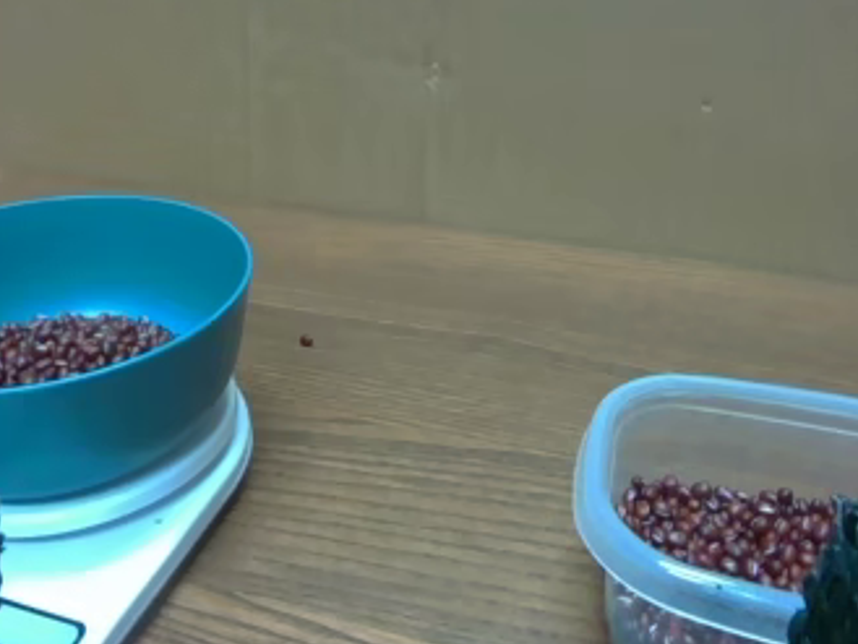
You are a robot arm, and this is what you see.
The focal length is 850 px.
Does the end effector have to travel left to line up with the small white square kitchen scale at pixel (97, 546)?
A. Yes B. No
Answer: A. Yes
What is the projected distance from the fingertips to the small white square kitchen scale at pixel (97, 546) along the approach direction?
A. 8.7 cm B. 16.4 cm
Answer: B. 16.4 cm
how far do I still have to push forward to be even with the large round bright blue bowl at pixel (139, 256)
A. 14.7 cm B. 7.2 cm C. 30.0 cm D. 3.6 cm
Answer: C. 30.0 cm
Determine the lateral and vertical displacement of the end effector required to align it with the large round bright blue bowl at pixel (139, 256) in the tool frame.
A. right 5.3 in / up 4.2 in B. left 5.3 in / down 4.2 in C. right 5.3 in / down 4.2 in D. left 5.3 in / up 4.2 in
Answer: B. left 5.3 in / down 4.2 in
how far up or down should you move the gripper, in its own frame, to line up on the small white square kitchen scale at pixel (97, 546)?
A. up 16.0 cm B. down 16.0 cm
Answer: B. down 16.0 cm
